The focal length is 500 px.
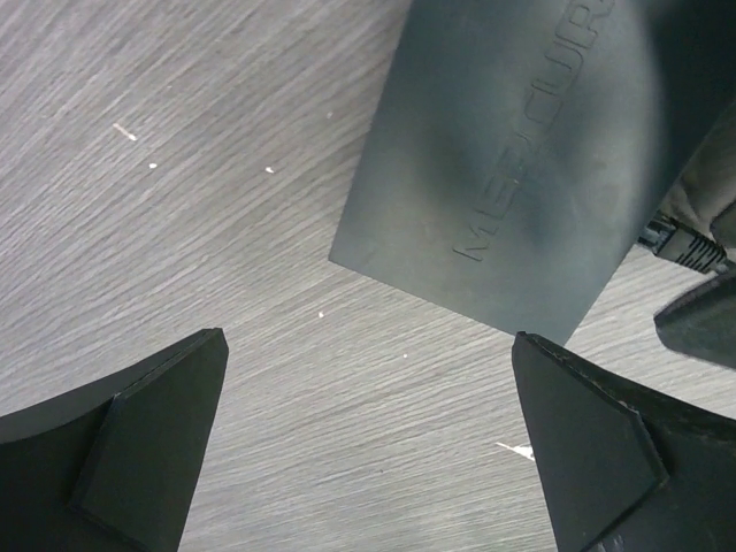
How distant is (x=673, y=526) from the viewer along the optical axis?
69 mm

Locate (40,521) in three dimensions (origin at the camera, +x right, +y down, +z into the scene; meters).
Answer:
(-0.045, 0.034, 0.068)

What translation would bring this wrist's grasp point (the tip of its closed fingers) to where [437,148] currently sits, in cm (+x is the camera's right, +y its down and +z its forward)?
(2.4, -6.1, 1.8)

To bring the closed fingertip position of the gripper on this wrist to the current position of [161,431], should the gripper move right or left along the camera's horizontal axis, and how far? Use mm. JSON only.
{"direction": "left", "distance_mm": 43}

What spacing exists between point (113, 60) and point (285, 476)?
0.802ft

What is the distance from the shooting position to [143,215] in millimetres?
238

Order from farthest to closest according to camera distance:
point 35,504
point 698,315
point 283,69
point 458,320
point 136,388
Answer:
point 458,320
point 283,69
point 698,315
point 136,388
point 35,504

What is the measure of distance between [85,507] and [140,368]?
0.115 ft

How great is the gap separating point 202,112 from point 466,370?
0.166 meters

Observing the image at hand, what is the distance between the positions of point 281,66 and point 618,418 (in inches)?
6.58

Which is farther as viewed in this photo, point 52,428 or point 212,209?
point 212,209

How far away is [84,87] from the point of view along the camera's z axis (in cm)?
21.3

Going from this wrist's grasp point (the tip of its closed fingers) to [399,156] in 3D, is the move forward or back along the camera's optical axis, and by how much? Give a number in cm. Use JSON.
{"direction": "forward", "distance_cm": 2.2}

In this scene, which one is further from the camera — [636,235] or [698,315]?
[636,235]

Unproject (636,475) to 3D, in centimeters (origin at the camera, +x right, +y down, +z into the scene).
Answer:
(4.3, 3.2, 7.8)

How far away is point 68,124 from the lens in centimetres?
22.3

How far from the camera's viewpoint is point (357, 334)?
24.4 cm

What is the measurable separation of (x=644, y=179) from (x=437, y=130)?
0.224 feet

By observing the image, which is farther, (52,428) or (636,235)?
(636,235)

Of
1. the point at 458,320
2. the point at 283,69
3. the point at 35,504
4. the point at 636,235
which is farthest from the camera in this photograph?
the point at 458,320

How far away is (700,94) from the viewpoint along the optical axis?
0.142m

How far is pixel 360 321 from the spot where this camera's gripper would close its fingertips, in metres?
0.090

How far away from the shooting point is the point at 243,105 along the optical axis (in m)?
0.201

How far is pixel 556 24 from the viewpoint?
0.466 ft

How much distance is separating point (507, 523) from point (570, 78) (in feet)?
0.812

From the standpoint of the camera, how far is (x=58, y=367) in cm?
30.7

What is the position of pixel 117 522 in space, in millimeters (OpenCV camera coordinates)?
(-44, 44, 88)
